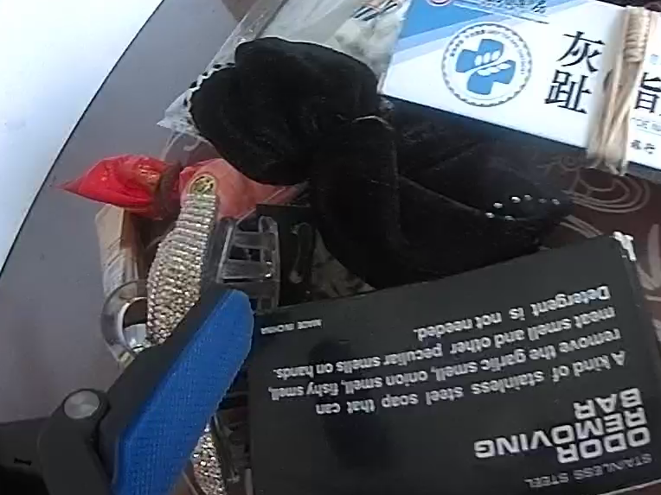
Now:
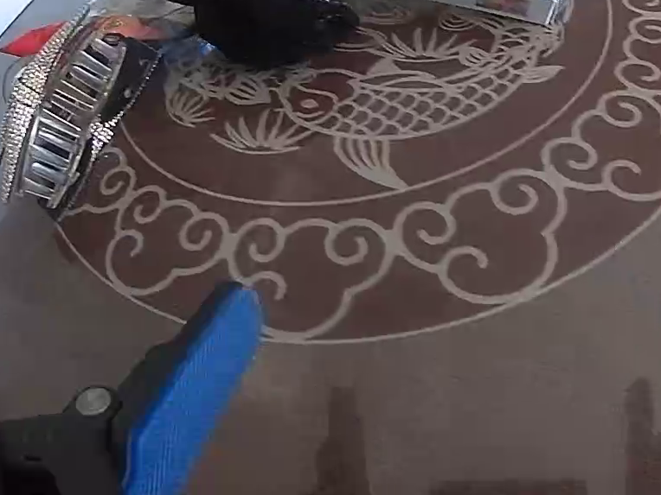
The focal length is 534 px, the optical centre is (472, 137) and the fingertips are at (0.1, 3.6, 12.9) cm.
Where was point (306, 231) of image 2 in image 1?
out of view
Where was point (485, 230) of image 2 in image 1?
out of view
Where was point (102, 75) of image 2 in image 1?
[203, 272]
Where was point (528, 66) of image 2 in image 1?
out of view
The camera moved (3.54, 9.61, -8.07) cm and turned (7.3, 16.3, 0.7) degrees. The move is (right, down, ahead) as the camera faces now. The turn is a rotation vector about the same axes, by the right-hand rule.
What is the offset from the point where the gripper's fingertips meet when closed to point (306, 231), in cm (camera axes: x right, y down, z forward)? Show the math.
Same point in image 1: out of view, so can't triangulate
Estimated depth ≈ 17.1 cm
Right of the camera ≈ -5.6 cm
Down from the camera ≈ 3.1 cm
From the fingertips = (right, down, depth) - fingertips = (-5.6, 3.1, 17.1) - (0.1, 3.6, 12.9) = (-5.7, -0.5, 4.2) cm
Is that point where the fingertips would close? no
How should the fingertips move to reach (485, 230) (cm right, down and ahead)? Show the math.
Same point in image 1: out of view, so can't triangulate
Estimated depth ≈ 16.9 cm
Right of the camera = (x - centre x) * depth / focal length = (485 - 472) * 16.9 / 534 = 0.4 cm
Down from the camera = (y - centre y) * depth / focal length = (230 - 137) * 16.9 / 534 = 2.9 cm
From the fingertips = (right, down, depth) - fingertips = (0.4, 2.9, 16.9) - (0.1, 3.6, 12.9) = (0.3, -0.7, 4.0) cm
Is that point where the fingertips would close? no
